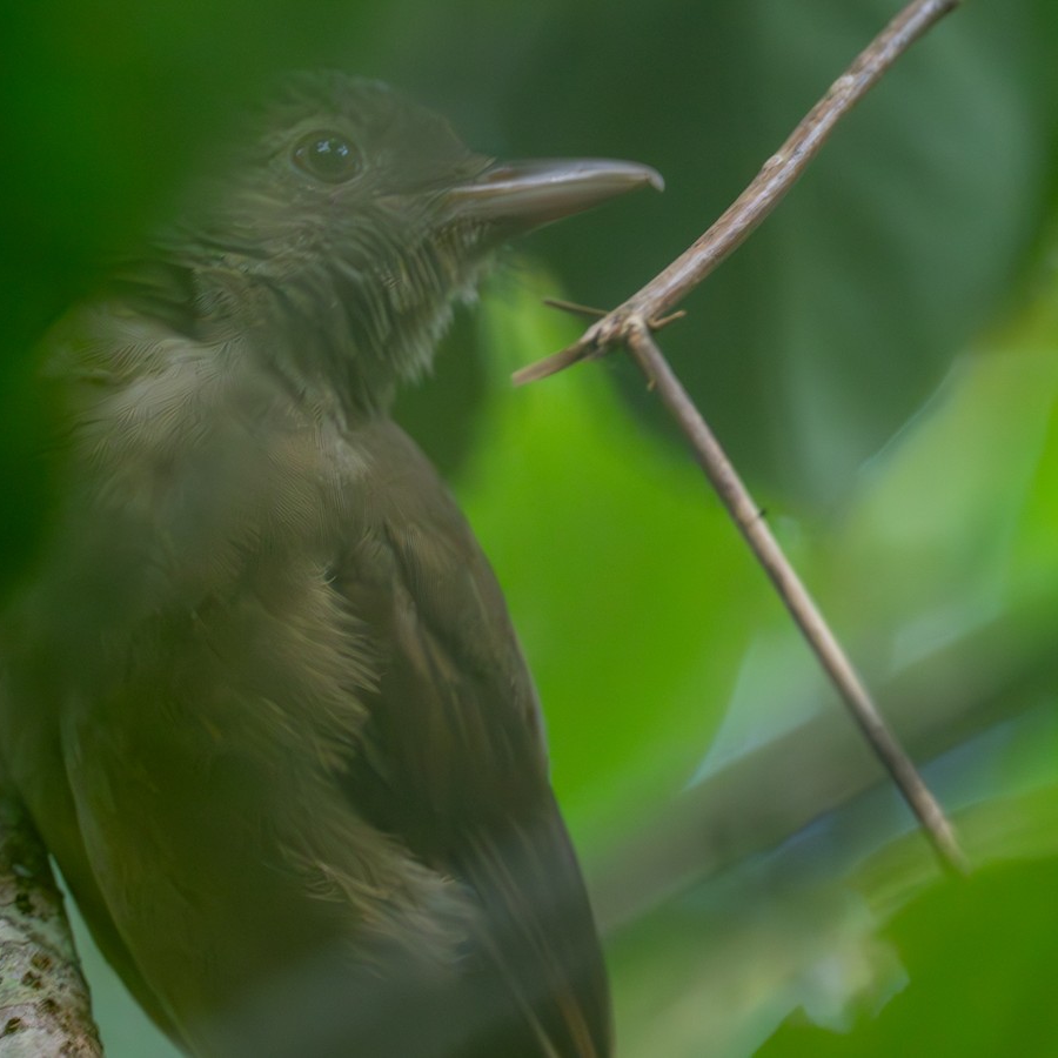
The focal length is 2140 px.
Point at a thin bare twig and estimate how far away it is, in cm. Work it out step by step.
Location: (791, 591)
Edges: (630, 320), (965, 870)
Size in pixels = sqrt((965 - 630)^2 + (870 - 320)^2) = 644 px
Real size ≈ 7.7 cm
Depth = focal length * real size / size in pixels = 2140 * 7.7 / 644 = 25.6 cm
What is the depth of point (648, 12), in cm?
27.8
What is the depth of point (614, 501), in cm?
31.5
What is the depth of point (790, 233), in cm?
30.6
